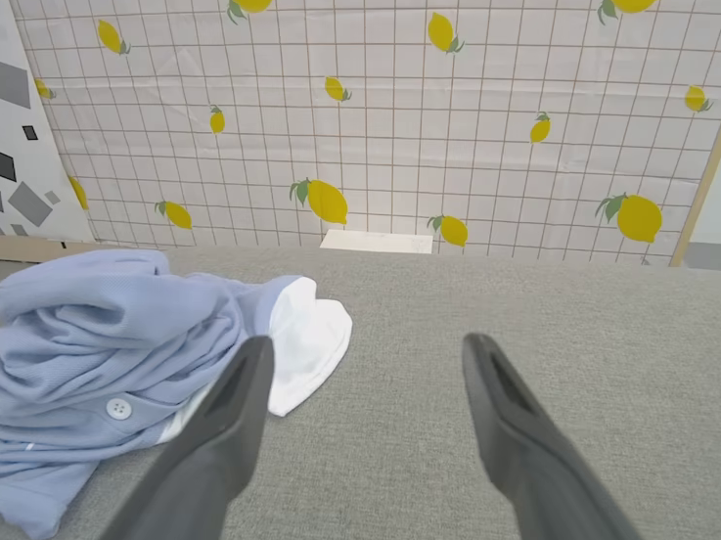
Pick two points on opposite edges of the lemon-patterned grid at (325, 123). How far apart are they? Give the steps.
Physical size ≈ 122.8 cm
Opposite edges: (51, 123), (720, 123)
Apparent size = 720 - 51 = 669 px
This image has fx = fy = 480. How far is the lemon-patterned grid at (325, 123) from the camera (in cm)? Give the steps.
Depth = focal length · physical size / apparent size = 480 · 122.8 / 669 = 88.1 cm
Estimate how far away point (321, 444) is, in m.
0.259
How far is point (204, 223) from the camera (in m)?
1.036
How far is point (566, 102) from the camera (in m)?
0.776
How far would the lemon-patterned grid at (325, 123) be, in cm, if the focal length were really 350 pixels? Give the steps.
Depth = focal length · physical size / apparent size = 350 · 122.8 / 669 = 64.2 cm
